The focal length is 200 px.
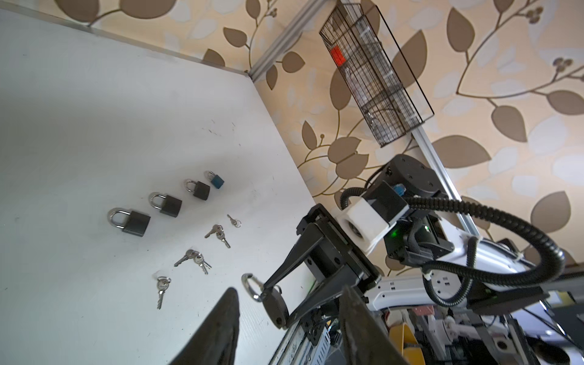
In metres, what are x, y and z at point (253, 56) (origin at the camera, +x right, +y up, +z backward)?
(-0.146, 0.450, -0.777)

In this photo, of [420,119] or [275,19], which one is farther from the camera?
[275,19]

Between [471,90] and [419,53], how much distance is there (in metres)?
0.172

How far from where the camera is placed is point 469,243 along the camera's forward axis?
31.1 centimetres

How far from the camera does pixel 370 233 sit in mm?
155

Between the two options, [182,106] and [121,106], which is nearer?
[121,106]

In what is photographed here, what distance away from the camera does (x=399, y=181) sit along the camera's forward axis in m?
0.225

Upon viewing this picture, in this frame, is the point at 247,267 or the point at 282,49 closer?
the point at 247,267

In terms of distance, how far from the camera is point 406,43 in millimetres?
609

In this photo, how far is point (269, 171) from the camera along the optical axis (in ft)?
2.141

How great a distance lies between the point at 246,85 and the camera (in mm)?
766

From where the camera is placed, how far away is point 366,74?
0.626 m

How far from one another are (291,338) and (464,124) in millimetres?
711

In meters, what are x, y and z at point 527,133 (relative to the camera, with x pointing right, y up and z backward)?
(0.622, 0.121, -0.533)

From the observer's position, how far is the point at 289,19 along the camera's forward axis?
2.318 ft

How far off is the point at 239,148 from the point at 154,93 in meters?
0.228

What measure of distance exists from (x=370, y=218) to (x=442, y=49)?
0.671 meters
